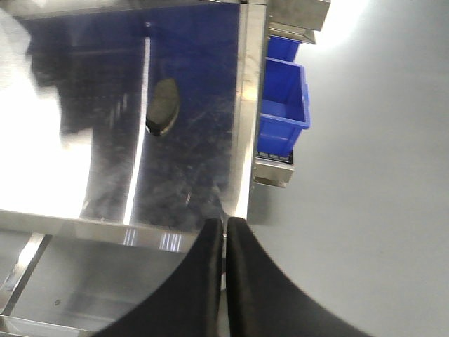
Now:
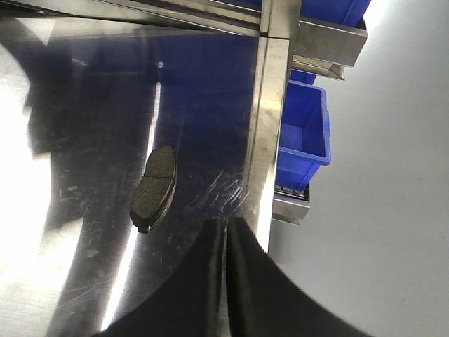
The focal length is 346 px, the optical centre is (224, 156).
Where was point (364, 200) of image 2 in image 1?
[344, 168]
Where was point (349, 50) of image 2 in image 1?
[316, 15]
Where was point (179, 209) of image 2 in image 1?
[183, 120]
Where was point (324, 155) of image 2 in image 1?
[304, 120]
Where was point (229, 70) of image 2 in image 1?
[217, 28]
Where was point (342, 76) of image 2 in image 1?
[313, 40]
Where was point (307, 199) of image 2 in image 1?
[291, 164]
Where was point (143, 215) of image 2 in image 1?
[155, 121]
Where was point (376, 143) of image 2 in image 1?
[353, 118]
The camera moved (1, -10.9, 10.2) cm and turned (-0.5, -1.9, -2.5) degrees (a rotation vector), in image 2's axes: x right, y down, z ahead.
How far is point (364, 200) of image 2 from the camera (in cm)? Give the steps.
In image 1: (344, 168)
Lens distortion: small
Without the rotation = (344, 168) rotated by (0.5, 1.9, 2.5) degrees = (356, 171)
Parallax in y = 171 - 200 = -29 px
Pixels from centre = 171 - 156 = 15 px
Depth = (focal length · move down - pixels from centre · move ahead) / parallax = (346 · (-10.9) - 15 · 10.2) / (-29) = (-3771.4 - 153) / (-29) = -3924.4 / (-29) = 135.3 cm
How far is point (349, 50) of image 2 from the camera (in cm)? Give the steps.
In image 1: (316, 15)
Lens distortion: small
Without the rotation = (316, 15) rotated by (0.5, 1.9, 2.5) degrees = (335, 15)
Parallax in y = 15 - 50 = -35 px
Pixels from centre = 15 - 156 = -141 px
Depth = (focal length · move down - pixels from centre · move ahead) / parallax = (346 · (-10.9) - (-141) · 10.2) / (-35) = (-3771.4 - (-1438.2)) / (-35) = -2333.2 / (-35) = 66.7 cm
